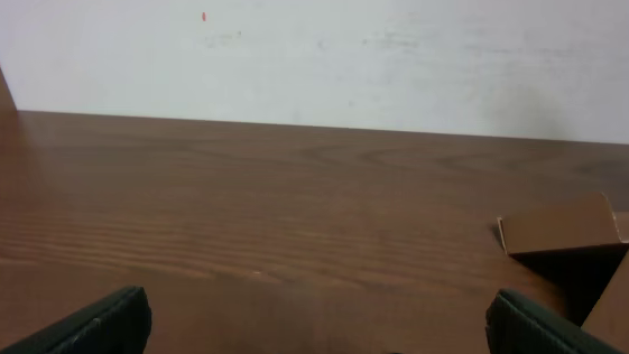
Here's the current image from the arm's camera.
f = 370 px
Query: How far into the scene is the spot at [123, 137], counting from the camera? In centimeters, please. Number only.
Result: 57.4
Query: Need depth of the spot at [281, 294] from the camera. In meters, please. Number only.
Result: 0.312
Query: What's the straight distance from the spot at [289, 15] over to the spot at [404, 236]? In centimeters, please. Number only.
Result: 36.2
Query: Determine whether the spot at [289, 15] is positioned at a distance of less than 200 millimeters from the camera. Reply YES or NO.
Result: NO
